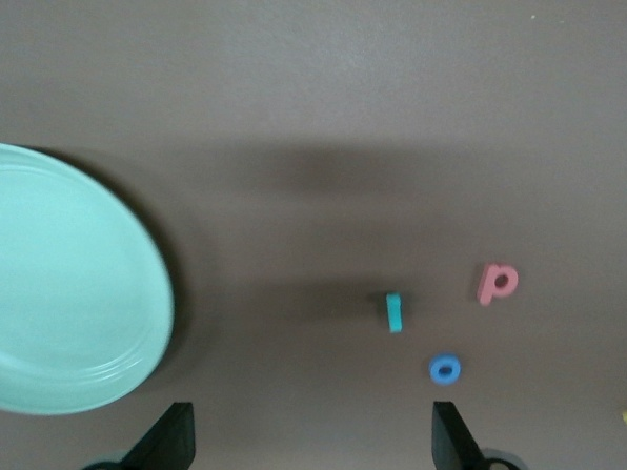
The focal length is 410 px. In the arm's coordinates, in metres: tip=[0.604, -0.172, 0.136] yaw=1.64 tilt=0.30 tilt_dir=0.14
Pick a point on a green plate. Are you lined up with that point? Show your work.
Green plate: pixel (87, 293)
Going straight down, the gripper lands at: (320, 268)
Error right in the image ~ -0.170 m
Error up in the image ~ -0.012 m
Image right, in the arm's axes = (cos(yaw), sin(yaw)) = (cos(1.64), sin(1.64)) = (-0.069, 0.998)
Image up, in the arm's axes = (-sin(yaw), cos(yaw)) = (-0.998, -0.069)
Move = error right * image right + error up * image up = -0.170 * (-0.069, 0.998) + (-0.012) * (-0.998, -0.069) = (0.024, -0.169) m
New position = tip + move = (0.604, -0.172) + (0.024, -0.169) = (0.628, -0.341) m
Distance to move = sqrt(0.024**2 + (-0.169)**2) = 0.171 m
Lined up (within 0.02 m)? 0.171 >= 0.02, so no
